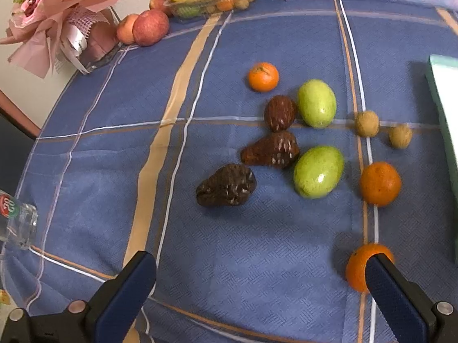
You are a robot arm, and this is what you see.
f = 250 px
Imagine showing someone this image flipped left-to-right; which object would they see farther left, the red apple near (150, 28) or the dark wrinkled date near (232, 183)?
Answer:
the dark wrinkled date
Would pulling the red apple near (150, 28) toward the small brown fruit near (367, 122) mean dragging it to the left in the image?
Answer:
no
Suppose someone at the camera is told the dark wrinkled date near (232, 183) is rightward of the small brown fruit near (367, 122). Were they told the truth?
Answer:
no
Suppose the gripper picks items starting from the bottom of the frame and working up. Which of the red apple near (150, 28) or the small brown fruit near (367, 122) does it pick first?
Answer:
the small brown fruit
